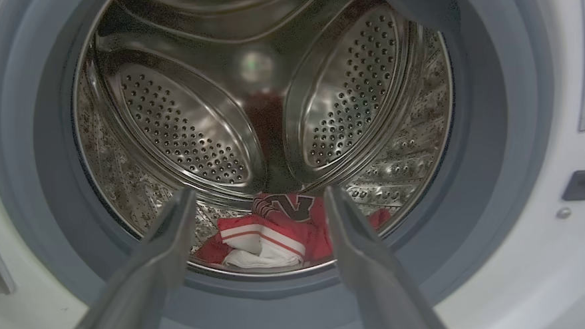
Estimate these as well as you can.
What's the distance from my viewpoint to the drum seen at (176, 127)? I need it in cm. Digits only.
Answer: 57.8
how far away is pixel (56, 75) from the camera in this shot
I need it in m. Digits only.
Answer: 0.191
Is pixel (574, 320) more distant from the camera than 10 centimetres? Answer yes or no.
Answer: Yes
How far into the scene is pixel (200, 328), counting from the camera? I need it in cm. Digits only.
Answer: 26.2
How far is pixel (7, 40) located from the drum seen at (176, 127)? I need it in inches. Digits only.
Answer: 17.2
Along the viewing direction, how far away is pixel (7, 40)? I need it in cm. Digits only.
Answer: 14.8
